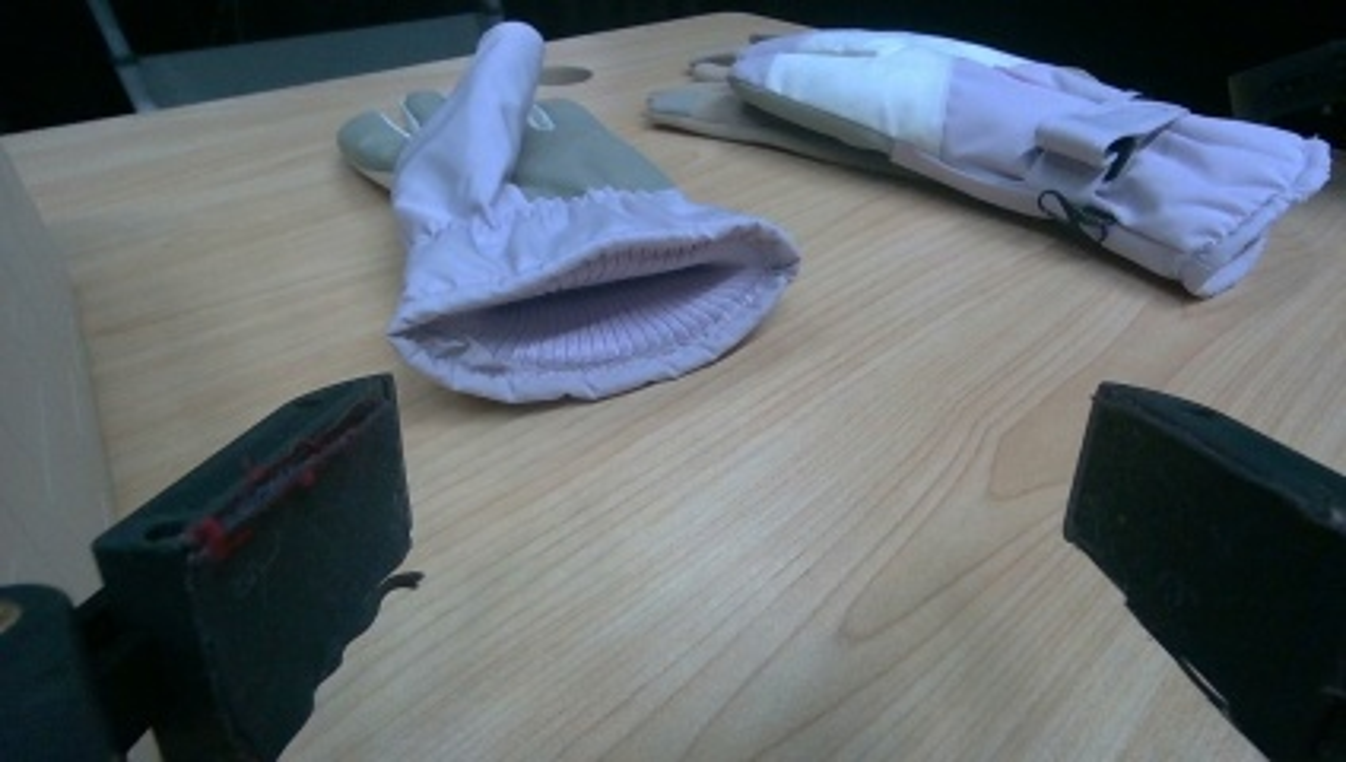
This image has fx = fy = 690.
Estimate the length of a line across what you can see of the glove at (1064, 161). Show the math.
Real span ≈ 22.7 cm
Edges: (734, 66), (1270, 221)
Apparent span = √((1270 - 734)² + (221 - 66)²) = 558 px
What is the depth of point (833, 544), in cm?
15.8
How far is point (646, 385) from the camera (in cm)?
20.4
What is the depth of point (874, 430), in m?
0.189
